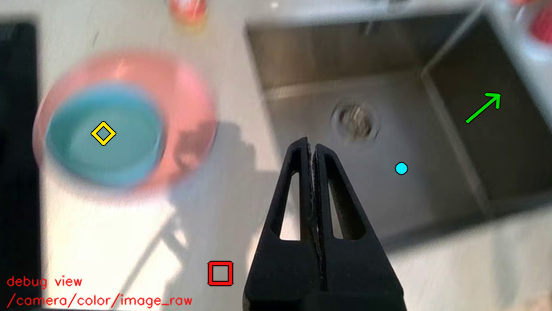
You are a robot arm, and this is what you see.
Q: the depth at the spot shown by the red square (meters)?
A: 0.346 metres
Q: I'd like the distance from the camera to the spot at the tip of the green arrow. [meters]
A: 0.619 metres
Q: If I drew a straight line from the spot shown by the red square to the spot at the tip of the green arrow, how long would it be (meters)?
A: 0.646 metres
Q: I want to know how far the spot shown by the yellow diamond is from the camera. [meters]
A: 0.384 metres
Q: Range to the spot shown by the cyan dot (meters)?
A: 0.696 metres
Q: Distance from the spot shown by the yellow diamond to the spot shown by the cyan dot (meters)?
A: 0.599 metres
